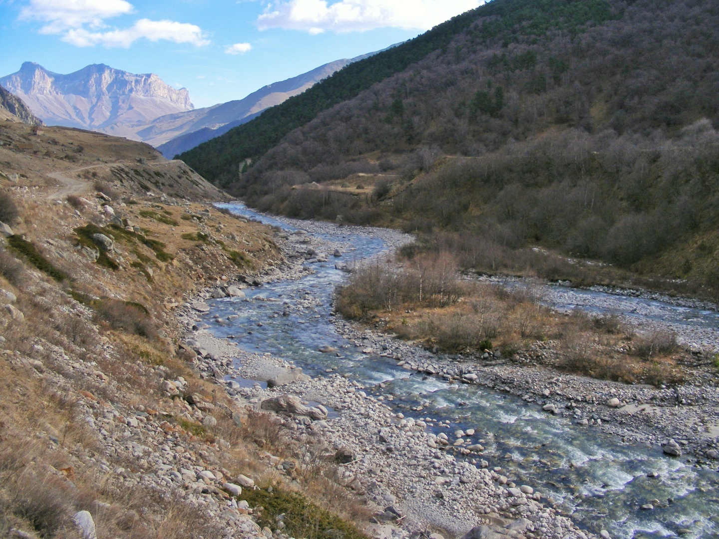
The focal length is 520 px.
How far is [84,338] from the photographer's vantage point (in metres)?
13.5

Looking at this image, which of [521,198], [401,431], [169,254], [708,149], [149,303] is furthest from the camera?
[521,198]

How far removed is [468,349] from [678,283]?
1781 cm

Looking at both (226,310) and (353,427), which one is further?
(226,310)

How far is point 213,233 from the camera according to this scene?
38719 mm

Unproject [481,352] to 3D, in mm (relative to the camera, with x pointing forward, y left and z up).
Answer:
(20141, -4746, -3245)

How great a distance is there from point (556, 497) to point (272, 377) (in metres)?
9.80

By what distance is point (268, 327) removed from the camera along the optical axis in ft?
78.4

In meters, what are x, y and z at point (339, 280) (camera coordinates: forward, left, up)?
(33.88, 1.29, -0.70)

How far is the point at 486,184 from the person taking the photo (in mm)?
60031

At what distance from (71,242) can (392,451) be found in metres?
18.9

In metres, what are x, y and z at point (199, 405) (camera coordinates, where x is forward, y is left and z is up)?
(12.54, 3.88, -3.32)

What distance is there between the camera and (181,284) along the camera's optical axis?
29.0m

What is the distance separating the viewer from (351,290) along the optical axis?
27688mm

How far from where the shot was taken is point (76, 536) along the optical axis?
17.6 feet

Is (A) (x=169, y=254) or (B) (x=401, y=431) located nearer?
(B) (x=401, y=431)

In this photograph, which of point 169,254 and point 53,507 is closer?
point 53,507

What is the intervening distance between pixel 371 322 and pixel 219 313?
774 cm

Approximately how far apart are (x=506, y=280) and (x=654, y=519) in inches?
903

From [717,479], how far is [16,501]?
1378cm

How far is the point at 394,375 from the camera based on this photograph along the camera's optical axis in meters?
18.3

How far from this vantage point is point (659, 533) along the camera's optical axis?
10148 millimetres

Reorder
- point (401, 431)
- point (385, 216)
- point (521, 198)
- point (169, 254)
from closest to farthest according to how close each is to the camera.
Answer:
point (401, 431) < point (169, 254) < point (521, 198) < point (385, 216)
